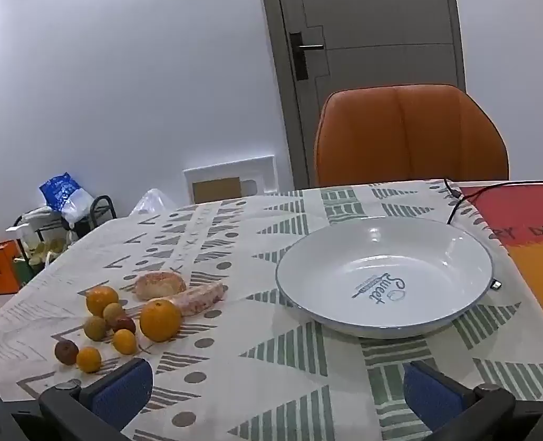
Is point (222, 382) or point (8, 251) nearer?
point (222, 382)

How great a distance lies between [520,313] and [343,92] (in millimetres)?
721

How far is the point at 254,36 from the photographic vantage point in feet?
5.53

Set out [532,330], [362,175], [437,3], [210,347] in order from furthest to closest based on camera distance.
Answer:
[437,3] > [362,175] > [210,347] > [532,330]

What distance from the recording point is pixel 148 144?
192.9 cm

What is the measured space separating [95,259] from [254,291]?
315 millimetres

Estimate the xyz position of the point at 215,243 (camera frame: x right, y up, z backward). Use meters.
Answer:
(-0.077, -0.031, -0.541)

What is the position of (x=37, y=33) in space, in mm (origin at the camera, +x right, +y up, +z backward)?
(-1286, 1085, -1729)

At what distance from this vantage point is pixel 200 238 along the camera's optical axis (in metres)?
0.57

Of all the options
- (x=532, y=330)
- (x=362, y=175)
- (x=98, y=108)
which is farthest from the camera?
(x=98, y=108)

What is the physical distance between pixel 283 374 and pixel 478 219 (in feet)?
1.07

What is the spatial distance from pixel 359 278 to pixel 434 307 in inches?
3.51

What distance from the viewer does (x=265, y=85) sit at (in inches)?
69.56

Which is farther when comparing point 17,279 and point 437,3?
point 17,279

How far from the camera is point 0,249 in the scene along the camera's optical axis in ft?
6.82

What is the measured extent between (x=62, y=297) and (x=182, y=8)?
1.64 meters

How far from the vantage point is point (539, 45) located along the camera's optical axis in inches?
36.66

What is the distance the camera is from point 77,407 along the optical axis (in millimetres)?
70

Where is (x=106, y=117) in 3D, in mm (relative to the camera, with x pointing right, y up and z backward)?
(-857, 556, -1891)

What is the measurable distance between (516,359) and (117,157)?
2.04 m

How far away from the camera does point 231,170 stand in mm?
1908

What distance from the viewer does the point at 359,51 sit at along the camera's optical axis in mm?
1661

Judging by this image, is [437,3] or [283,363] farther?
[437,3]
